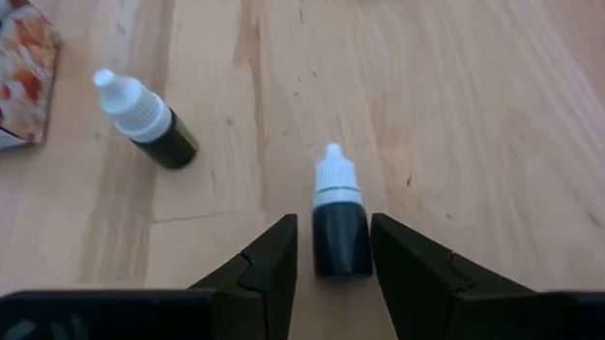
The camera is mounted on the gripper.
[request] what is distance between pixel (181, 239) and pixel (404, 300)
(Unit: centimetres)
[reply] The distance is about 8.6 centimetres.
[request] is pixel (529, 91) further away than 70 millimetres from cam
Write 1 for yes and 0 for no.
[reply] 1
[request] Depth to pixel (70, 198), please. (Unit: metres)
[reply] The camera is 0.133 metres from pixel (70, 198).
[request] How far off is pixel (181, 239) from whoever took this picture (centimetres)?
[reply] About 12.2 centimetres from the camera.
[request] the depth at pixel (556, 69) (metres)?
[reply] It's about 0.138 metres away.
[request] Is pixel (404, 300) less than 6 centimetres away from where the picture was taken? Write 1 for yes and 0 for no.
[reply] 0
